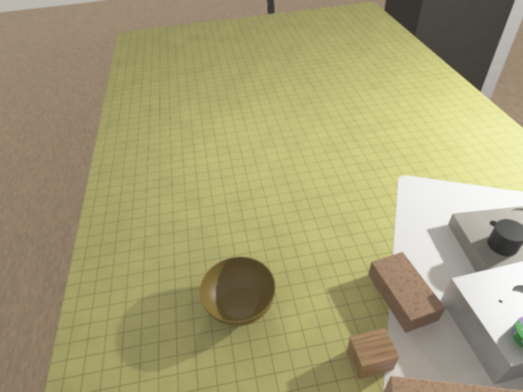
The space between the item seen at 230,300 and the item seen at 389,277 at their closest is 16.7 cm.
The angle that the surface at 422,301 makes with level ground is 0°.
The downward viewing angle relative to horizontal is 44°.
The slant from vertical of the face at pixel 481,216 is 90°.
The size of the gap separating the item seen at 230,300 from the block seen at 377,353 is 12.4 cm.
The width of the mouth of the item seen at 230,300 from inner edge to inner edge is 11.7 cm.
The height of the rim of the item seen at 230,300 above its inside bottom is 4.6 cm.
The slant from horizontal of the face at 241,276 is 45°.
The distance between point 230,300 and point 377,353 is 24.5 cm.
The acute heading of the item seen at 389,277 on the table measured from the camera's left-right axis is 71°.
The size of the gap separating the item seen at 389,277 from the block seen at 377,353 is 4.3 cm.
